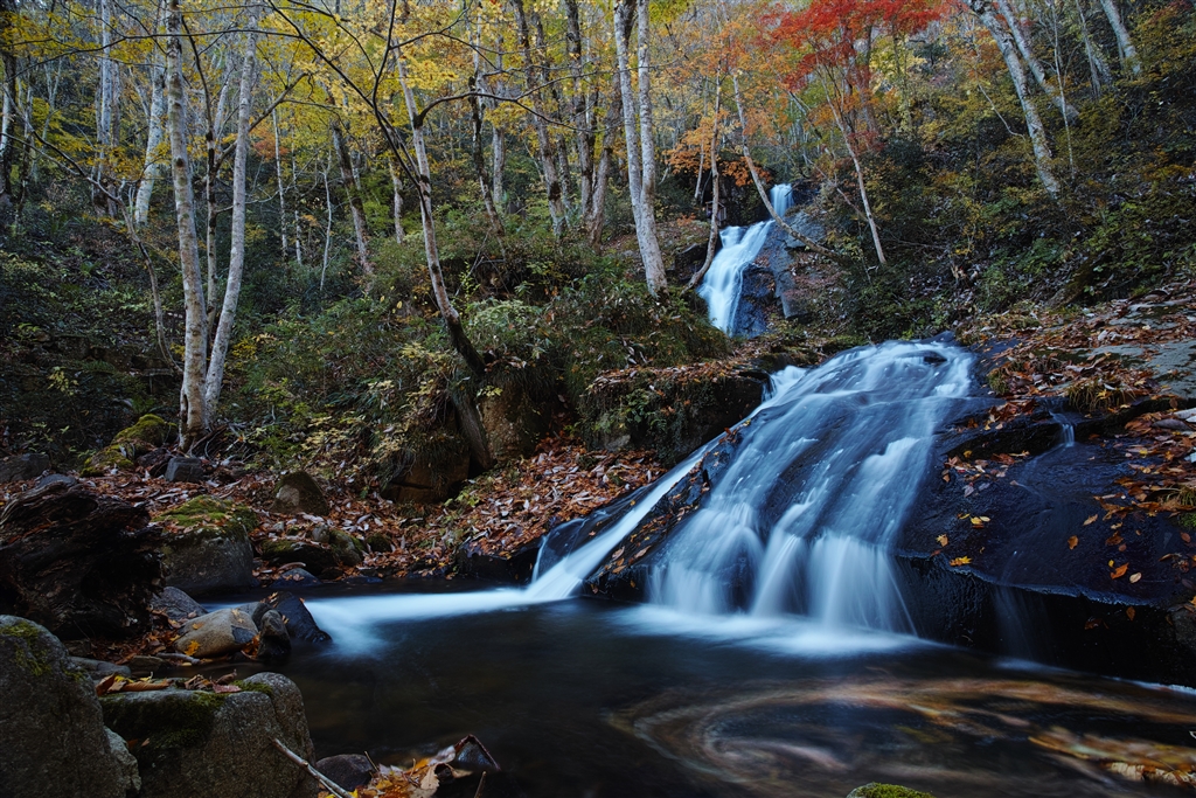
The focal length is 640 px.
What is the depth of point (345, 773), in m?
2.801
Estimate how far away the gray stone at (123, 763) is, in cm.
211.9
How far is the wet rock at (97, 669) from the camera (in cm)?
357.0
